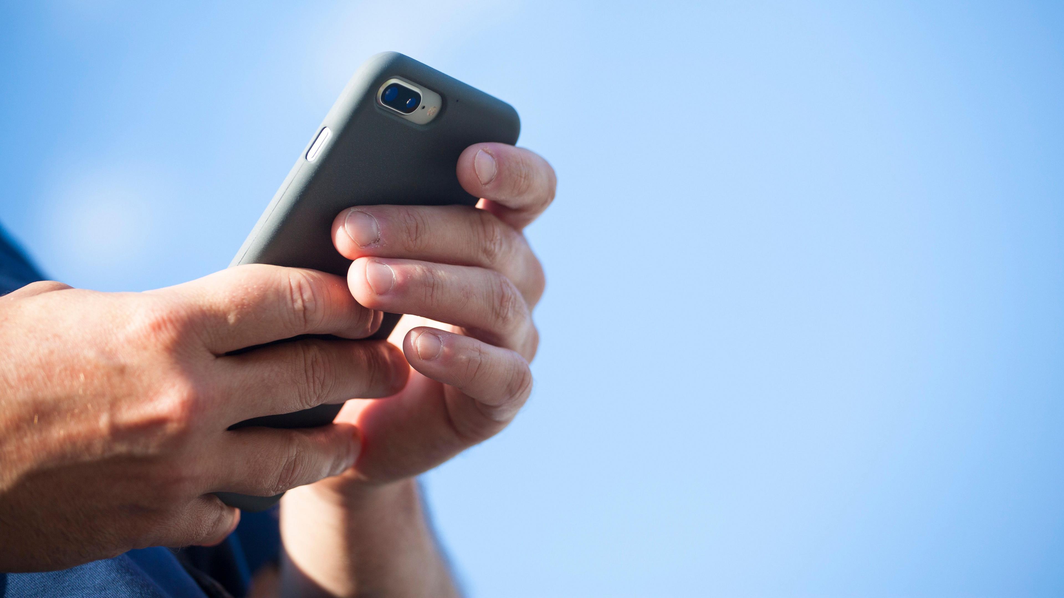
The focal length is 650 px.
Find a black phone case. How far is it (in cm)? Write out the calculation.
Pixel: (367, 180)
Endpoints: (217, 493), (437, 71)
Size in the image = √((437 - 217)² + (493 - 71)²) = 476 px
Physical size ≈ 15.3 cm
Depth = focal length · physical size / size in the image = 650 · 15.3 / 476 = 20.9 cm
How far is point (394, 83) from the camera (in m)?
0.193
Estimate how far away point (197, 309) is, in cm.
17.9
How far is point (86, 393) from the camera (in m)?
0.169
